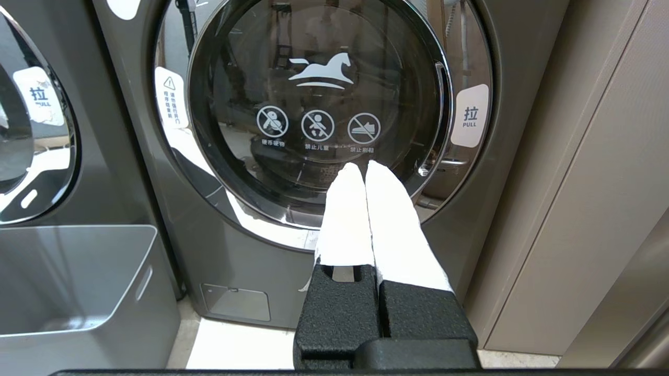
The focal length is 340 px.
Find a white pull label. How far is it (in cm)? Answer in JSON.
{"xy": [472, 97], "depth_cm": 50.5}
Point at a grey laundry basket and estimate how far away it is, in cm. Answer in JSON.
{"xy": [89, 314], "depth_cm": 86.4}
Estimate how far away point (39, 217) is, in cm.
71.4
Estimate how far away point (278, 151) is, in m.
0.584
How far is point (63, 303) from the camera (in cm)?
83.8
